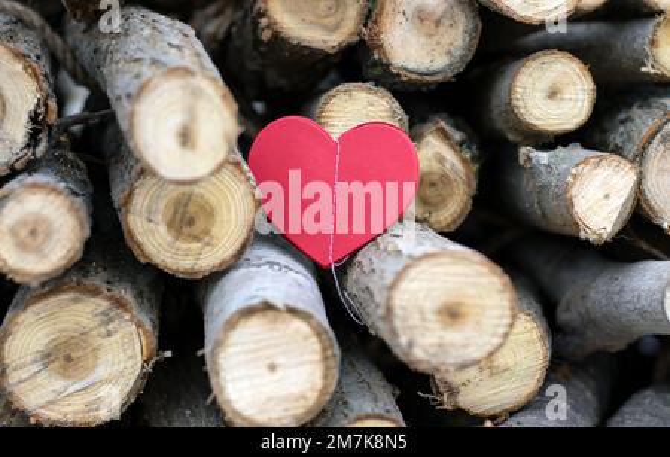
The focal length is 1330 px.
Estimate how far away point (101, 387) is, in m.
0.72
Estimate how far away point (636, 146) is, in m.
0.81
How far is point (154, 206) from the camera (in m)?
0.70
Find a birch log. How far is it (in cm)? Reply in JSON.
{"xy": [268, 340], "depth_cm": 67.3}
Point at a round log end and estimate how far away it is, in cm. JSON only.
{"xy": [191, 222], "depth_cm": 70.8}
